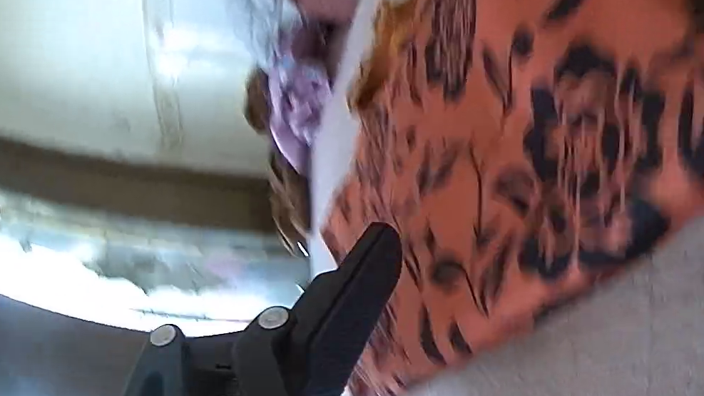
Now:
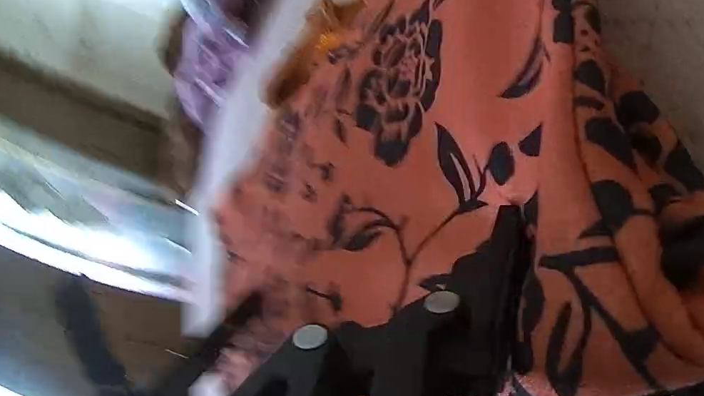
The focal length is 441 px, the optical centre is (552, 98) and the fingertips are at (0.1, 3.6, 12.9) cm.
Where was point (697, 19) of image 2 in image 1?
out of view
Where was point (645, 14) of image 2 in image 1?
out of view
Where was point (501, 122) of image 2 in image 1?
[528, 16]
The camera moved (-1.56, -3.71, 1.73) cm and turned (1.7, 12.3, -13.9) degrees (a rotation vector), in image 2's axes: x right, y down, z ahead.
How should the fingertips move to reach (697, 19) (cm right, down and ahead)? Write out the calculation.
Same point in image 1: out of view, so can't triangulate
Estimated depth ≈ 13.5 cm
Right of the camera ≈ 4.7 cm
Down from the camera ≈ -2.5 cm
Offset = (right, down, depth) - fingertips = (4.7, -2.5, 13.5) - (0.1, 3.6, 12.9) = (4.6, -6.1, 0.6) cm
Would closing now pinch that exact spot? no
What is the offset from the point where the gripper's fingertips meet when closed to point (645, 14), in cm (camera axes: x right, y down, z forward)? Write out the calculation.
Same point in image 1: out of view, so can't triangulate
Estimated depth ≈ 14.9 cm
Right of the camera = (x - centre x) · depth / focal length = (645 - 552) · 14.9 / 441 = 3.1 cm
Down from the camera = (y - centre y) · depth / focal length = (14 - 98) · 14.9 / 441 = -2.8 cm
Offset = (right, down, depth) - fingertips = (3.1, -2.8, 14.9) - (0.1, 3.6, 12.9) = (3.0, -6.4, 2.0) cm
Would closing now pinch that exact spot? no
